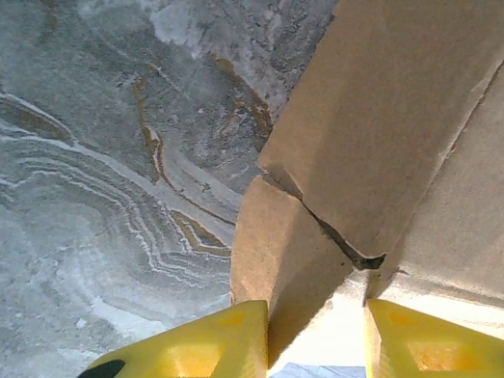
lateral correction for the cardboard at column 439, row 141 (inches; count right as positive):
1.0
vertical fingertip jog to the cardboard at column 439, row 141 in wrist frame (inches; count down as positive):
-1.8
